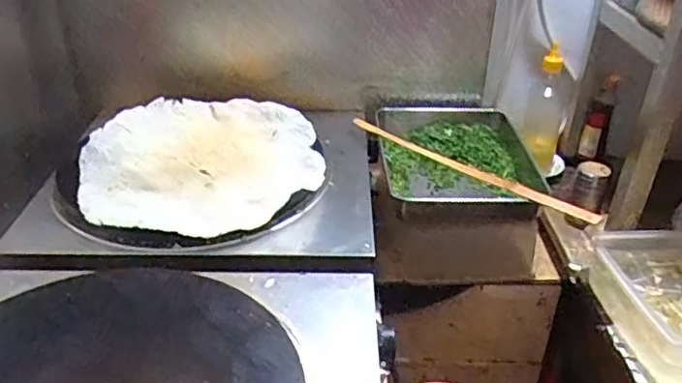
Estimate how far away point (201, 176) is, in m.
0.895
